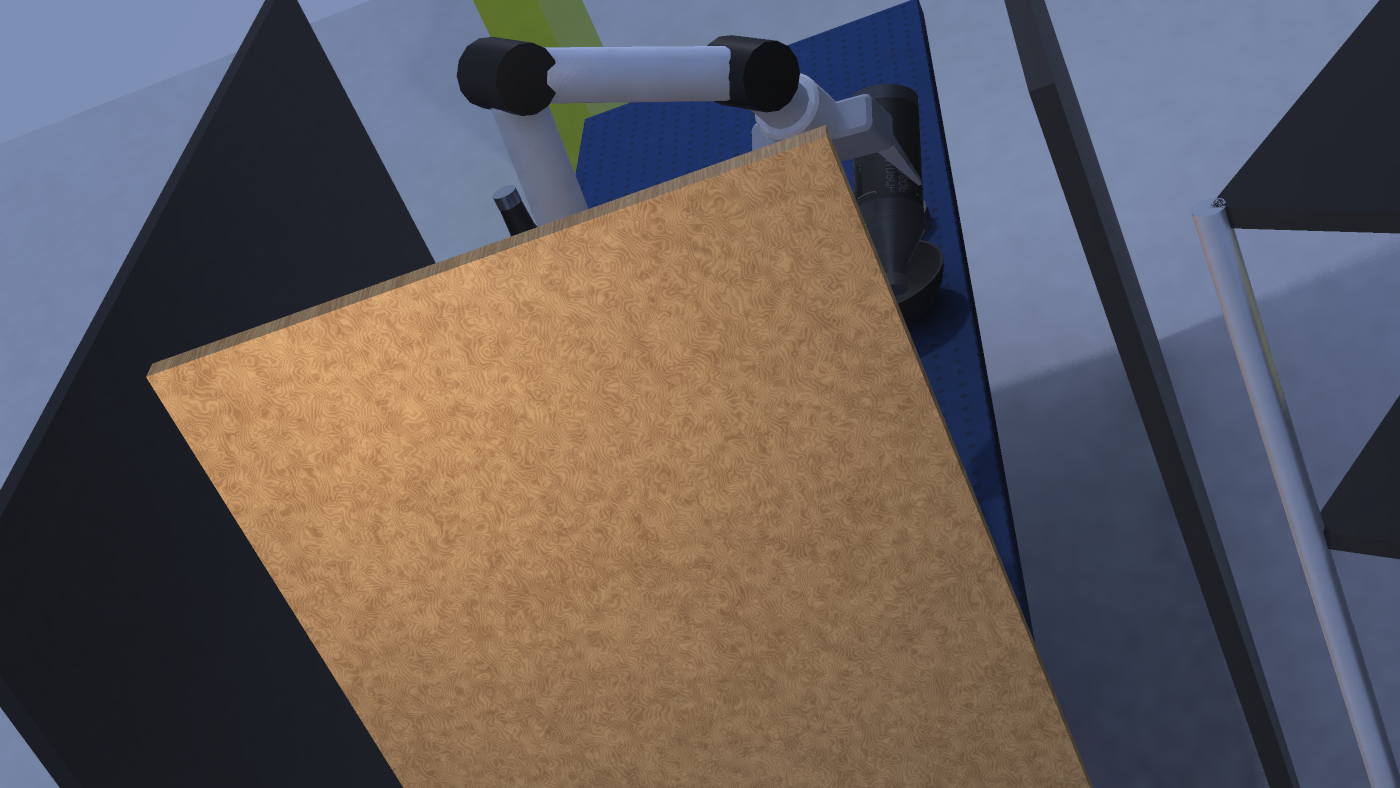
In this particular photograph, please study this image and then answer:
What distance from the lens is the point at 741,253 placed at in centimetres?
156.8

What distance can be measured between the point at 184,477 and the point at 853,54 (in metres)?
1.212

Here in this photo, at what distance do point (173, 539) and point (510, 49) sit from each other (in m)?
0.766

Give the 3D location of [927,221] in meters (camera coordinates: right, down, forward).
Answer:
(0.271, -0.206, 2.519)

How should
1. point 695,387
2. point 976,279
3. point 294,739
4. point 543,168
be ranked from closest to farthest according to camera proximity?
point 695,387 < point 543,168 < point 294,739 < point 976,279

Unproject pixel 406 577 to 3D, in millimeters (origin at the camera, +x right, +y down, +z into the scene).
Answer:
(-241, 150, 1733)

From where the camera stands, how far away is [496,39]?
6.061 feet

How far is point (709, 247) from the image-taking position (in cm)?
156.6

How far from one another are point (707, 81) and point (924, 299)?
54.1 cm

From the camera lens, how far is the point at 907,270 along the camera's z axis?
2417mm

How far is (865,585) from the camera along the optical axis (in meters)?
1.726

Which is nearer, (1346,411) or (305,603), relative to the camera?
(305,603)

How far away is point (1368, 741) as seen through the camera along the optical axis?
4.696 ft

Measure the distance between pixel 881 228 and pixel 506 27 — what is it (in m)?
2.613

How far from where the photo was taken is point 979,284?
3818mm

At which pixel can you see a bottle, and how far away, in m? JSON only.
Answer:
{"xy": [892, 188], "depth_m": 2.095}

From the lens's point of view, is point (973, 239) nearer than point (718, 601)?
No

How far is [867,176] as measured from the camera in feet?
6.918
